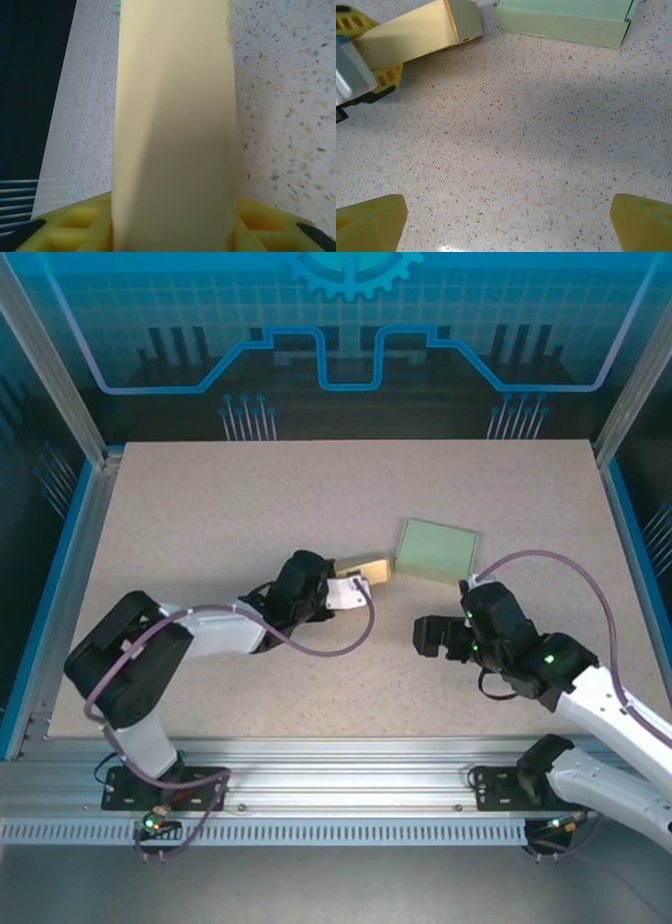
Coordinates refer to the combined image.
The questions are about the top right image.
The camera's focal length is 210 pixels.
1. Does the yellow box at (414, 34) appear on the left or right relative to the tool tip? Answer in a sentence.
To center on the yellow box at (414, 34), the arm must translate left.
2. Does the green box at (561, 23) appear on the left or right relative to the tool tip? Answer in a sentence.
To center on the green box at (561, 23), the arm must translate right.
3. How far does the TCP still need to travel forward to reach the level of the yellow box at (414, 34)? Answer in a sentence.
Along the gripper's pointing direction, the yellow box at (414, 34) lies ahead of the fingertips by 15.5 cm.
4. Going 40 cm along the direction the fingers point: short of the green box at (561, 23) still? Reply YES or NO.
NO
